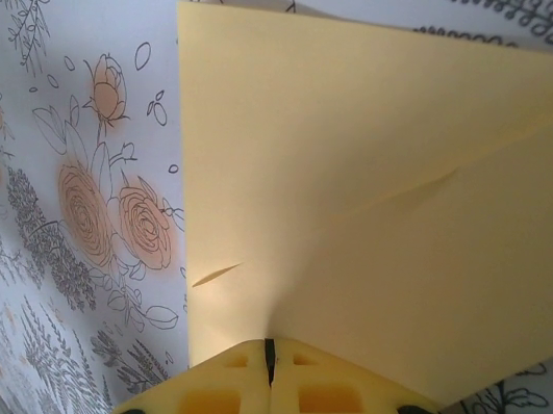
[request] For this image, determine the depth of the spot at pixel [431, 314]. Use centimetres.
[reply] About 7 centimetres.
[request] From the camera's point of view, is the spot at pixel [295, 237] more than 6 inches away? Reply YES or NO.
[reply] NO
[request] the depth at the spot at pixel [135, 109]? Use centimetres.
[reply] Around 10 centimetres.
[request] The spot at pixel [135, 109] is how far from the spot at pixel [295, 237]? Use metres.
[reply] 0.06 metres or so.
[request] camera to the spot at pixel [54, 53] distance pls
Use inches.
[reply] Looks like 5 inches.
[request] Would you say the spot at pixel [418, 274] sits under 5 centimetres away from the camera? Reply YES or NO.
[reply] NO
